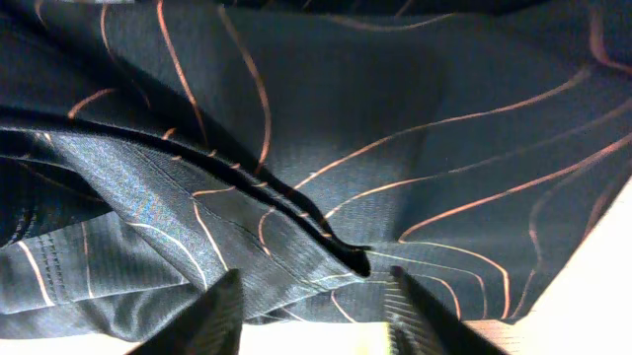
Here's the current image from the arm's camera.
1. Compare the depth of the spot at pixel (82, 263) and the spot at pixel (423, 302). Which is farther?
the spot at pixel (82, 263)
2. i need the depth for the spot at pixel (175, 323)
(Unit: inches)
roughly 2.5 inches
3. Which one is more distant from the lens: the spot at pixel (424, 255) or the spot at pixel (31, 327)?
the spot at pixel (31, 327)
4. How much distance separates the camera from the spot at pixel (386, 257) in inches?
roughly 4.8 inches
5. depth of the spot at pixel (457, 249)
(Unit: inches)
roughly 4.5 inches
